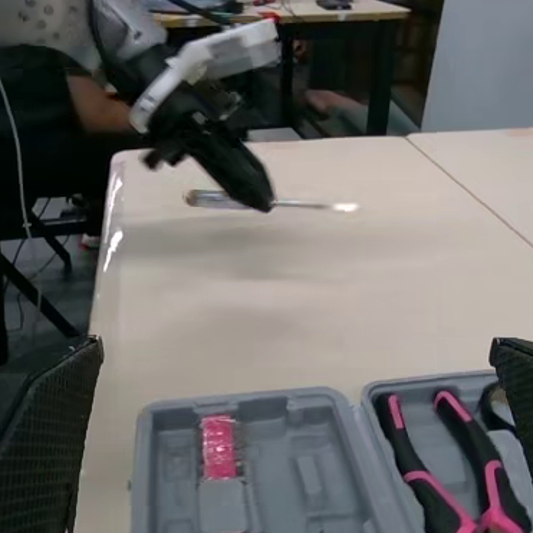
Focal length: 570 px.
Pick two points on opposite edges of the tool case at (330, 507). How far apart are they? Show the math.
True size ≈ 16.7 cm
Edge pixels: (132, 507), (477, 507)
Apparent size = 477 - 132 = 345 px
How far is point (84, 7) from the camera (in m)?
0.371
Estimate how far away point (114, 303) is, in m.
0.455
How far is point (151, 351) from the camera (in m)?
0.403
